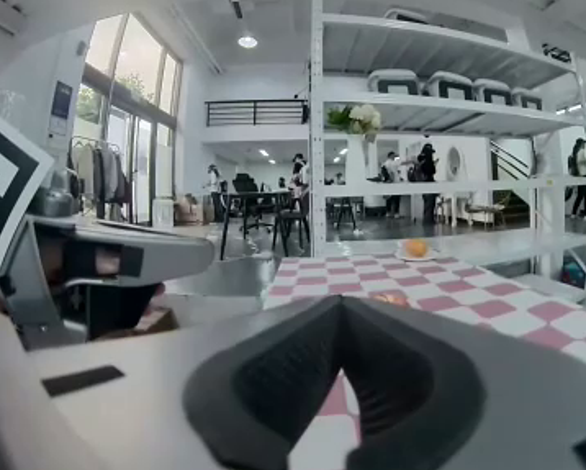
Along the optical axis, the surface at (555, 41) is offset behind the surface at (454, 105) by 0.256 m.
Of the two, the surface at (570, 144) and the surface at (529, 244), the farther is the surface at (570, 144).
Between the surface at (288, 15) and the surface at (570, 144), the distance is 6.763 m.
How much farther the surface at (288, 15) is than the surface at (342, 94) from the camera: 3.210 m.
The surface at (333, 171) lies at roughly 6.045 m from the camera.
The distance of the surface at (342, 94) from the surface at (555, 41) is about 2.897 m.
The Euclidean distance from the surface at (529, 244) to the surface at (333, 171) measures 5.237 m.
